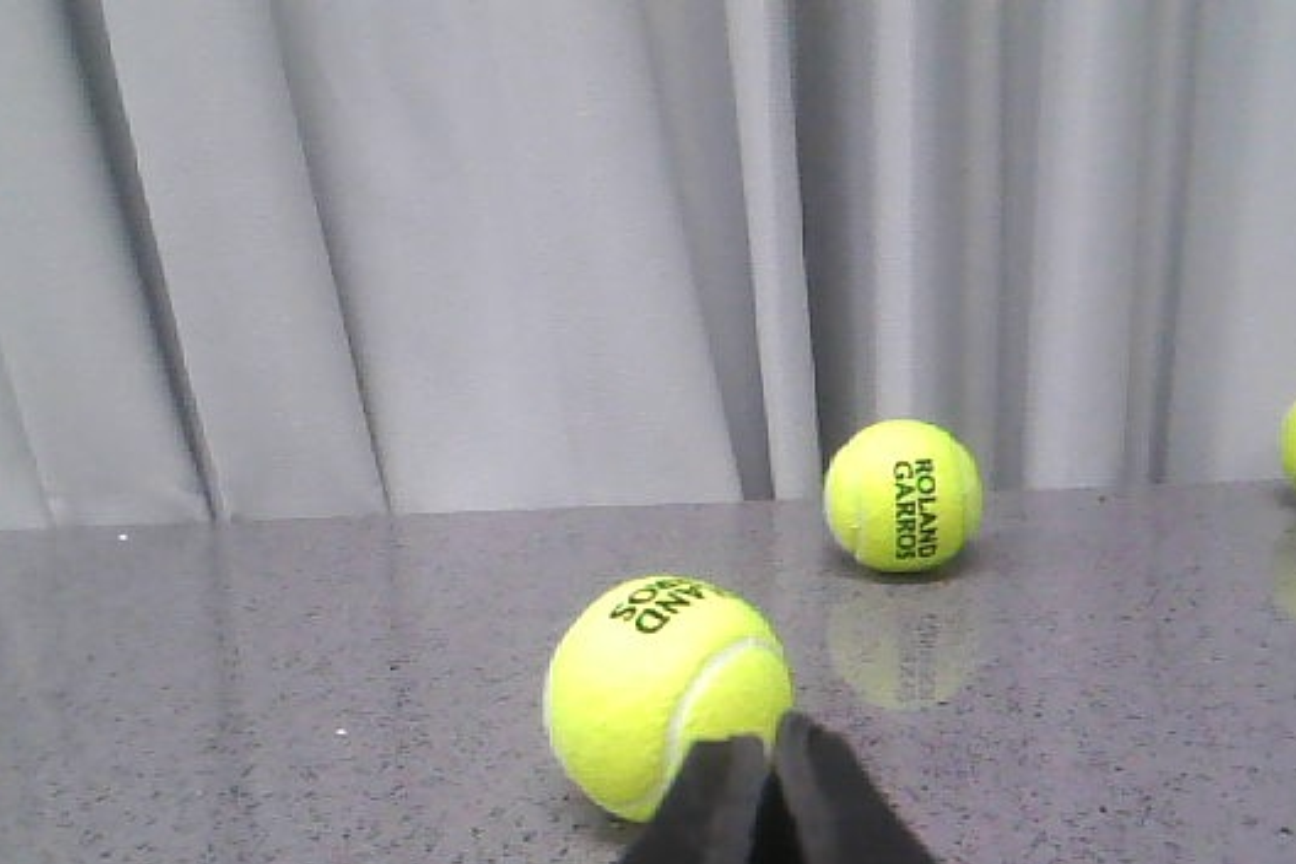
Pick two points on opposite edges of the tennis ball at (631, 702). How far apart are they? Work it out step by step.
Real size ≈ 6.8 cm
Opposite edges: (553, 751), (765, 619)
Size in pixels = √((765 - 553)² + (751 - 619)²) = 250 px
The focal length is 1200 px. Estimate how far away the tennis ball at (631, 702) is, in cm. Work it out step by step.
Depth = focal length × real size / size in pixels = 1200 × 6.8 / 250 = 32.6 cm
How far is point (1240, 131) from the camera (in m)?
0.63
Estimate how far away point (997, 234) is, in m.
0.65
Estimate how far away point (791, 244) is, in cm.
63.4
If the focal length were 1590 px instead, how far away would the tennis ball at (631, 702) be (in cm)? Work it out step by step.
Depth = focal length × real size / size in pixels = 1590 × 6.8 / 250 = 43.2 cm
